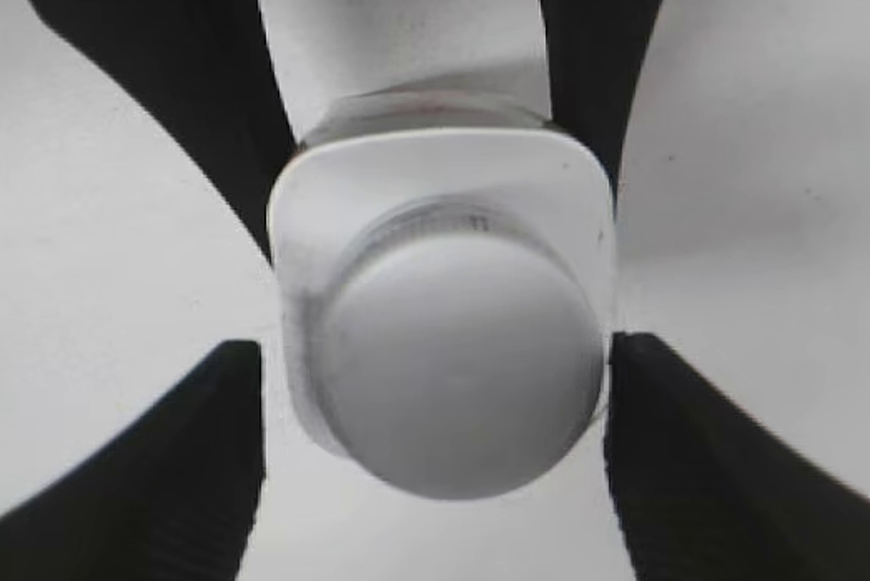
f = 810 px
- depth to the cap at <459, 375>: 0.099 meters
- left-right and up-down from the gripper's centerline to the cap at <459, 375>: right 0.002 meters; up 0.016 meters
